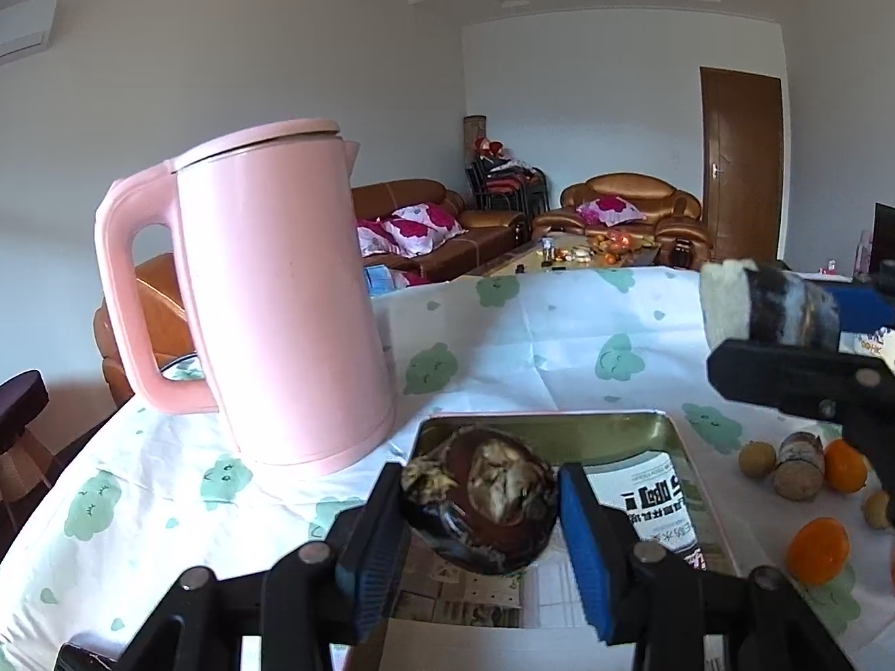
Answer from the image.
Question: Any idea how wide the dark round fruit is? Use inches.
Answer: 1.6 inches.

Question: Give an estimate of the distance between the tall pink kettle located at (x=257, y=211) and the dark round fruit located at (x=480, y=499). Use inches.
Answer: 7.7 inches.

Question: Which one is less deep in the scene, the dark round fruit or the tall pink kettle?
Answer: The dark round fruit.

